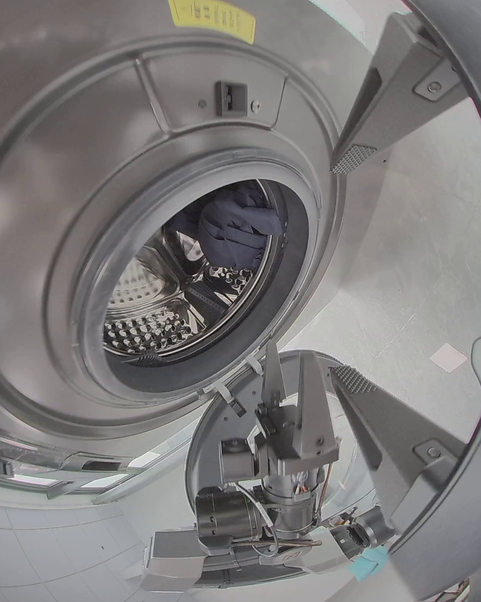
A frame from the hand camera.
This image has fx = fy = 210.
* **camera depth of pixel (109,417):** 201 mm.
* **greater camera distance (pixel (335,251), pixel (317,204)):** Pixel (335,251).
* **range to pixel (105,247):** 99 mm.
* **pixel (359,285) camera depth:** 605 mm.
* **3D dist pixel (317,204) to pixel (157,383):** 299 mm.
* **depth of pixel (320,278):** 406 mm.
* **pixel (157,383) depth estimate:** 244 mm.
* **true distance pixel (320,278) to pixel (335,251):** 59 mm.
